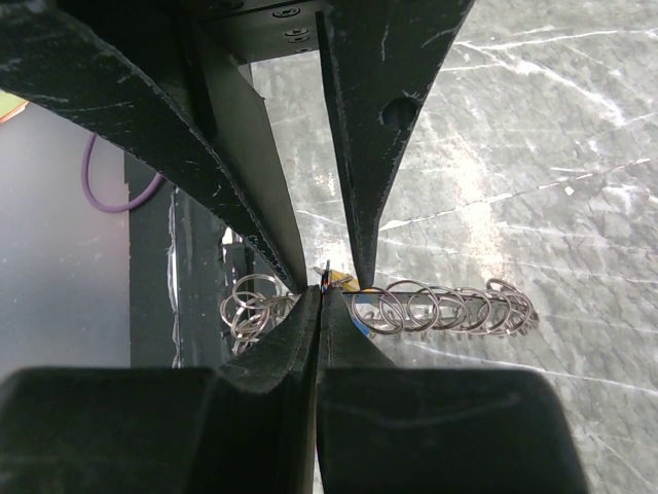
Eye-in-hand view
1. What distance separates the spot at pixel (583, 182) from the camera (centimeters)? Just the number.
31.4
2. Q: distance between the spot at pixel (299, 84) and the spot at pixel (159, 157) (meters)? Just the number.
0.372
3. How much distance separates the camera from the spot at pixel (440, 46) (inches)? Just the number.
2.5
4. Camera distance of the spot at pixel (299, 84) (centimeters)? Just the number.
42.4
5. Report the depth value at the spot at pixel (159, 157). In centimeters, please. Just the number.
8.4
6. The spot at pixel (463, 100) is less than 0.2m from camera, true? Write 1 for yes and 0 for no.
0
